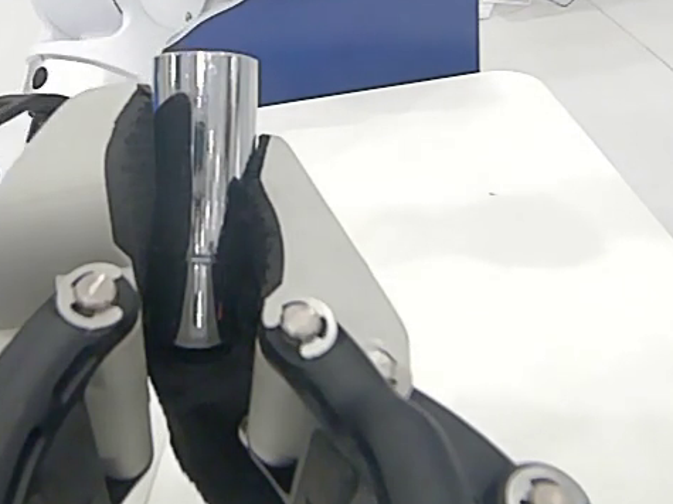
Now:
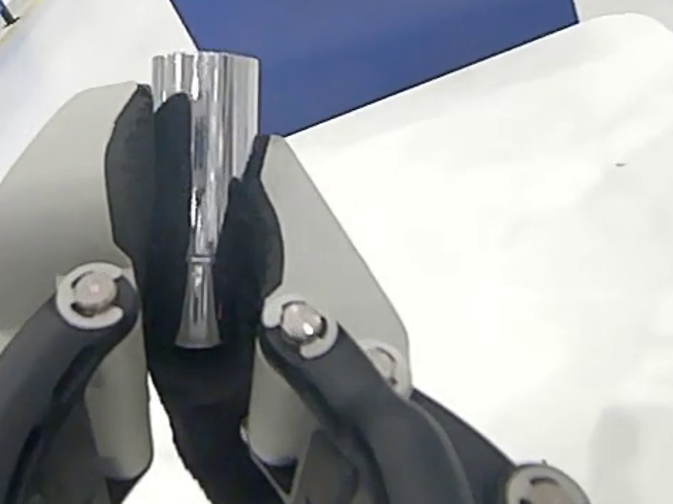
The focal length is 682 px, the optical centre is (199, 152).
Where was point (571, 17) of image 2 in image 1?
[474, 65]
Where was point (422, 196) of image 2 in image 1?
[326, 189]
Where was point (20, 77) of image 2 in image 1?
out of view
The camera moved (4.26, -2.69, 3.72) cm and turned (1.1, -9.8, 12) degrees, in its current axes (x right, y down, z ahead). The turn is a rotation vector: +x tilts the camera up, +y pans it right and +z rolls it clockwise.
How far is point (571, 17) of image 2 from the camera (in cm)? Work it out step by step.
In image 1: (474, 65)
Lens distortion: too large to triangulate
Depth by eye ~ 71.1 cm
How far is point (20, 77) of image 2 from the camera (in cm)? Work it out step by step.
In image 1: out of view, so can't triangulate
Depth by eye ~ 418.1 cm
